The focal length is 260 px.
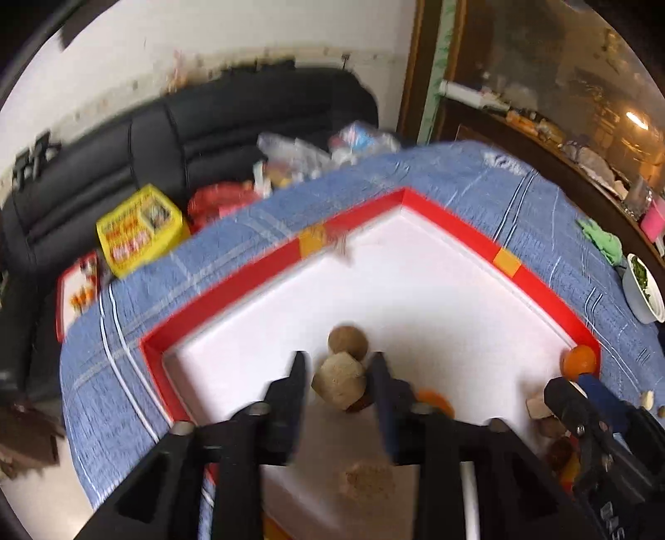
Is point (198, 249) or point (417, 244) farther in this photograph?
point (417, 244)

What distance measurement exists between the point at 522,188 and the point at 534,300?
0.32 metres

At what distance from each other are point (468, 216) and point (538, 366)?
0.604ft

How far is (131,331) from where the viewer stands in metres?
0.14

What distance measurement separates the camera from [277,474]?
0.348 ft

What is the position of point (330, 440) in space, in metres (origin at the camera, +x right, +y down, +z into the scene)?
(-0.002, 0.077, 0.120)

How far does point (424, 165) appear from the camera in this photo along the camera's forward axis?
334 mm

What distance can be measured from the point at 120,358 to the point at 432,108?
146.2cm

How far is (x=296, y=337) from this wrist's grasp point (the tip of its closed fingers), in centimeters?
3.5

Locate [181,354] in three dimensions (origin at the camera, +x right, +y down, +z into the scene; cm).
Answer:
(-9.8, 3.8, 13.9)

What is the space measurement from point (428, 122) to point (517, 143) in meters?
0.61

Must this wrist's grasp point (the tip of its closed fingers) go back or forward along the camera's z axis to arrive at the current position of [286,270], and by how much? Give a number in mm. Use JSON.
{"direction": "forward", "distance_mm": 49}

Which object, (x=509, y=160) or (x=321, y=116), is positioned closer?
(x=509, y=160)

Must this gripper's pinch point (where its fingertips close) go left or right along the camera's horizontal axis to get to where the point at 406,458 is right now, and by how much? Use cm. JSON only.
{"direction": "right", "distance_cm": 2.2}

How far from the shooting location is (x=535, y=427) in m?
0.12

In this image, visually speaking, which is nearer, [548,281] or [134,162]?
[548,281]

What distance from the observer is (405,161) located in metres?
0.33

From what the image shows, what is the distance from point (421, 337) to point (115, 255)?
679mm

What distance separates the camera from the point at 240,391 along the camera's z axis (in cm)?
13.2

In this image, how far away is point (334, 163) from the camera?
770 millimetres

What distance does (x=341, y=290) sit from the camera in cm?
18.1

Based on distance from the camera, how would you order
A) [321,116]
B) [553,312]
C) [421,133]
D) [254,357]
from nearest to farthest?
[254,357], [553,312], [321,116], [421,133]

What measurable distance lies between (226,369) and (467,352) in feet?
0.52

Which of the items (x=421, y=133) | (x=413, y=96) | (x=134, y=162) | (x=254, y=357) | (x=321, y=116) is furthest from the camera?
(x=421, y=133)

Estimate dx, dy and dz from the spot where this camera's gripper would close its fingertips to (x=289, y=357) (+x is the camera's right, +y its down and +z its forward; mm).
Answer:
(-27, 2, 17)

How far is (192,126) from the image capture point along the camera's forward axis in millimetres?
652

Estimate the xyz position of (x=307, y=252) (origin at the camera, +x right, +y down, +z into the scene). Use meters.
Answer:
(-0.019, -0.031, 0.184)
